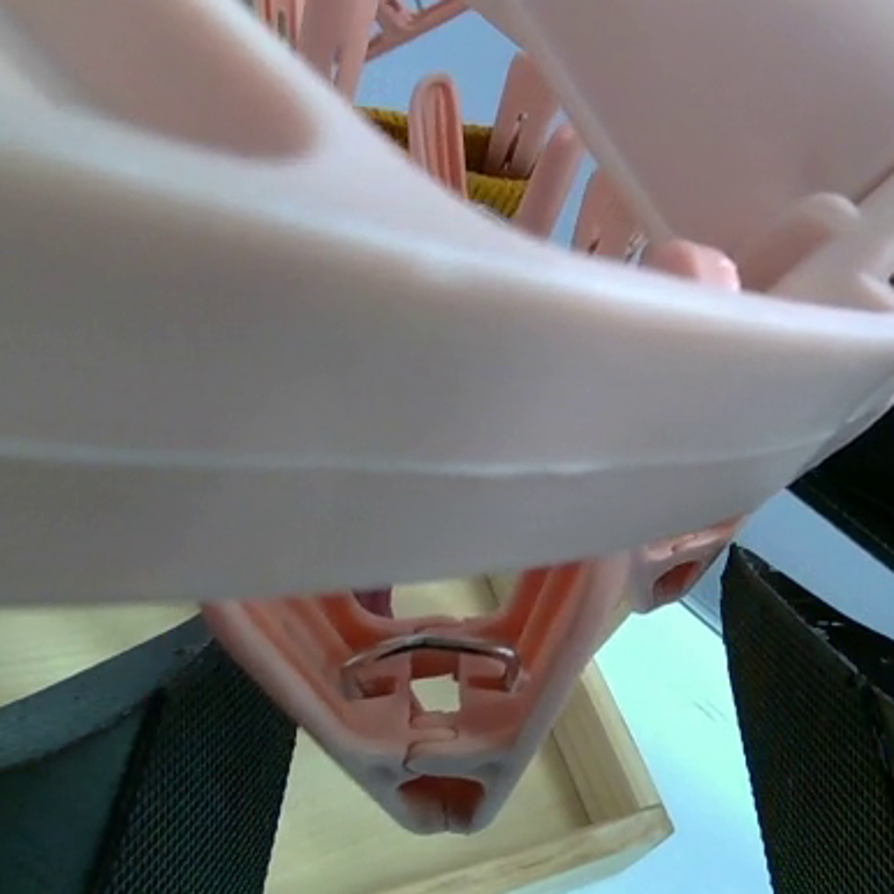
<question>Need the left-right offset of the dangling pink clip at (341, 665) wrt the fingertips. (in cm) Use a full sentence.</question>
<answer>The horizontal offset in the image from the tool tip to the dangling pink clip at (341, 665) is 1.7 centimetres to the left.</answer>
